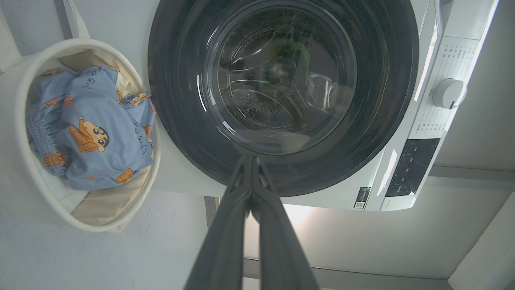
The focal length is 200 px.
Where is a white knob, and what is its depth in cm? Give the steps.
Position in the image: (449, 85)
Edges: (445, 108), (453, 78)
Span in pixels = sqrt((453 - 445)**2 + (108 - 78)**2) = 31 px
True span ~ 5.8 cm
Depth = focal length * true span / span in pixels = 200 * 5.8 / 31 = 37.4 cm
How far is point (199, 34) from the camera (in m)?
0.37
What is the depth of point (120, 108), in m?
0.32
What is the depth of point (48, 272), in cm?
43.0
